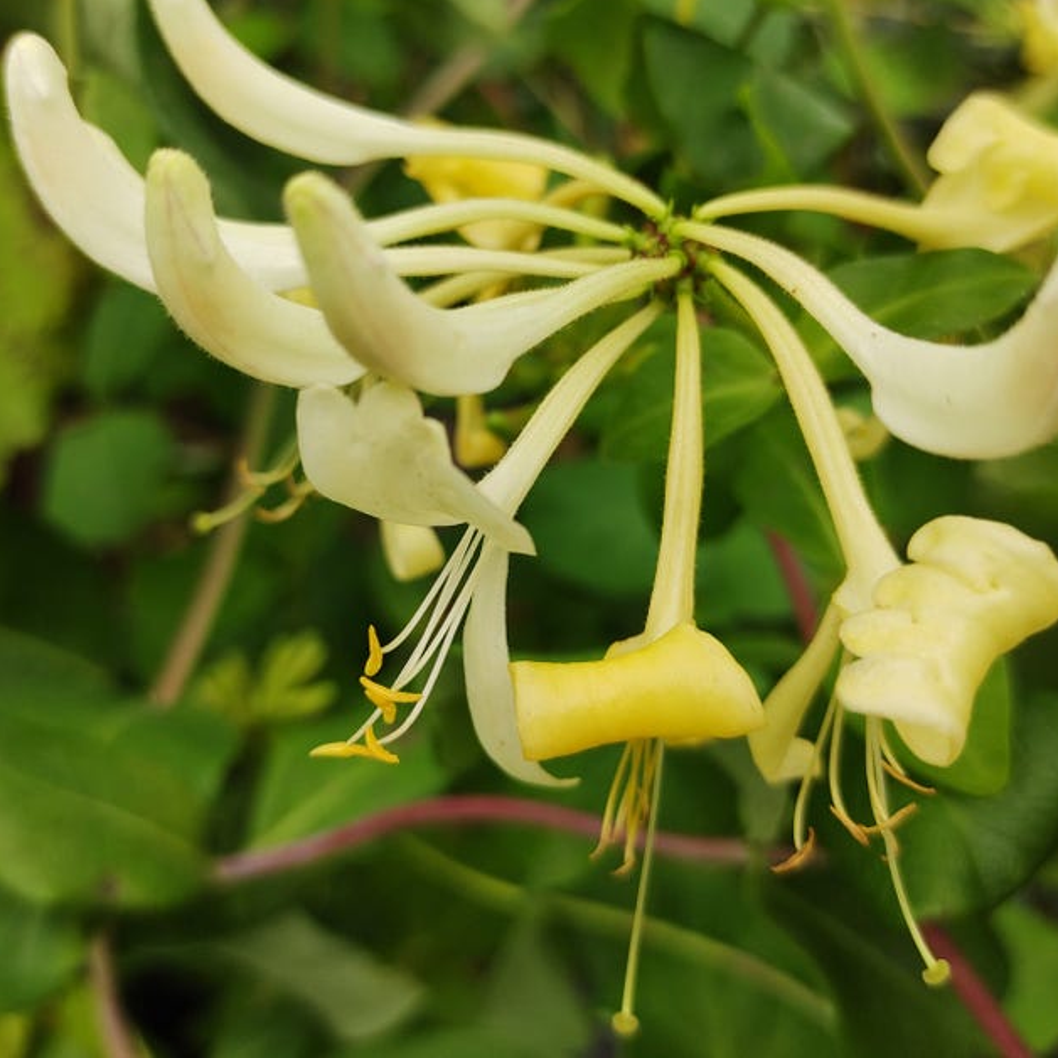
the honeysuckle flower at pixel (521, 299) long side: 7.4 centimeters
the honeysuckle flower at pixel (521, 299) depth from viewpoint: 13.3 centimeters
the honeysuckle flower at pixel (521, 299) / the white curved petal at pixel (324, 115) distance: 2.5 centimeters
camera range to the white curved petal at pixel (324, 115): 14.6 centimeters
